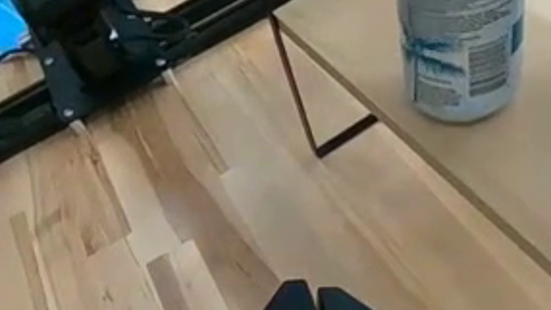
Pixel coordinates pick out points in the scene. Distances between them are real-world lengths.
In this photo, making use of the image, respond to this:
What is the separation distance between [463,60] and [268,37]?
0.395 m

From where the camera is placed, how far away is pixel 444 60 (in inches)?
11.59

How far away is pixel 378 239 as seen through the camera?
46.5cm

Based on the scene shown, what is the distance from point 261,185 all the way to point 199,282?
0.100m

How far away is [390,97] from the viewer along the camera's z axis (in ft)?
1.142

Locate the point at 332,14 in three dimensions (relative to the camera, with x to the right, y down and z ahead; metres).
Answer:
(0.036, -0.090, 0.411)

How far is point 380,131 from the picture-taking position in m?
0.536

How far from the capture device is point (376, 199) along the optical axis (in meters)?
0.490

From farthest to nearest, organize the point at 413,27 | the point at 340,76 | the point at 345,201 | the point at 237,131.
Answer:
the point at 237,131 → the point at 345,201 → the point at 340,76 → the point at 413,27

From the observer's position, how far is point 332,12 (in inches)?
16.25

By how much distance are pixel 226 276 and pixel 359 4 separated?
0.733ft

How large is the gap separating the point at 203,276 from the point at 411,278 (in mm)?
161

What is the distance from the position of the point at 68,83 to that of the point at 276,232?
30.9 centimetres

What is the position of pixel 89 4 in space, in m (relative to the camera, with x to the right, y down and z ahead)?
(-0.175, -0.140, 0.594)

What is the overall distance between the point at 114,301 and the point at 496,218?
12.73 inches

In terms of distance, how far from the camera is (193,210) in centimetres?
53.5

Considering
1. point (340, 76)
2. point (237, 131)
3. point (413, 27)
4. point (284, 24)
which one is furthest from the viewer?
point (237, 131)

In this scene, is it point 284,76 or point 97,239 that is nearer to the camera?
point 97,239

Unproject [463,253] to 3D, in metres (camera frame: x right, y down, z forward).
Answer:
(0.132, 0.070, 0.438)

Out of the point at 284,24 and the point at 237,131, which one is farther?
the point at 237,131

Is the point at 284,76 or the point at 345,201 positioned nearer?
the point at 345,201

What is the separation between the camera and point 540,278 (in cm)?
41.0

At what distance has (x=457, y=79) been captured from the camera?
0.984 ft
